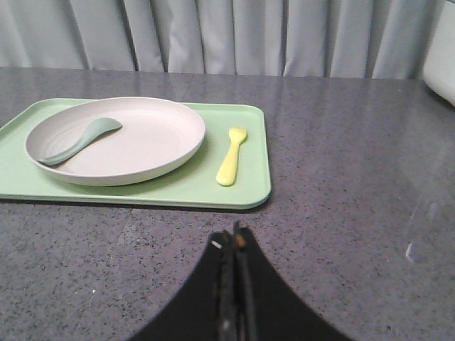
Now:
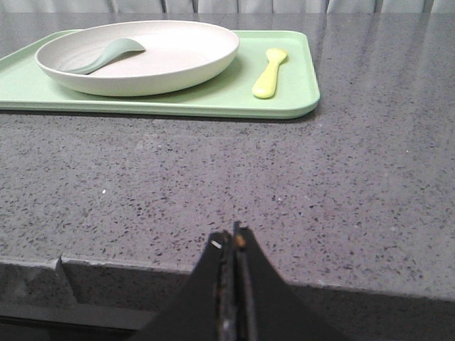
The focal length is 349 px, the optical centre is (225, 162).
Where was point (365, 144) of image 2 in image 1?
[304, 237]
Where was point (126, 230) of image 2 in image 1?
[113, 331]
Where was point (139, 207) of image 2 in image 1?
[123, 308]
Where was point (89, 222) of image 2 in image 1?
[83, 324]
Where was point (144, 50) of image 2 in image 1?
[121, 126]
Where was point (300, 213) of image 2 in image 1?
hidden
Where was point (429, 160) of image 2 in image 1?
[350, 253]
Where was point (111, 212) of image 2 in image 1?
[101, 313]
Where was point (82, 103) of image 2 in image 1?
[70, 196]
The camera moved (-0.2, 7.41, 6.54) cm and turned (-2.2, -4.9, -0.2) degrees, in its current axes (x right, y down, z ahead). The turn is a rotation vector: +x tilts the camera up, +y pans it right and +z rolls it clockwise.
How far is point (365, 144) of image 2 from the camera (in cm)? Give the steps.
Match in image 1: (304, 237)
Lens distortion: small
With the camera's turn undone = (304, 237) rotated by (2.2, 4.9, 0.2) degrees = (335, 225)
Disparity in y = 225 - 144 = 81 px
Pixels from centre = 225 - 162 = 63 px
Depth = (focal length * move down - pixels from centre * move ahead) / disparity = (349 * 7.41 - 63 * 6.54) / 81 = (2586.09 - 412.02) / 81 = 2174.07 / 81 = 26.8 cm
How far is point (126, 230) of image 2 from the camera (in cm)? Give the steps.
Match in image 1: (113, 331)
Lens distortion: small
With the camera's turn undone = (113, 331) rotated by (2.2, 4.9, 0.2) degrees = (146, 311)
Disparity in y = 311 - 230 = 81 px
Pixels from centre = 311 - 162 = 149 px
Depth = (focal length * move down - pixels from centre * move ahead) / disparity = (349 * 7.41 - 149 * 6.54) / 81 = (2586.09 - 974.46) / 81 = 1611.63 / 81 = 19.9 cm
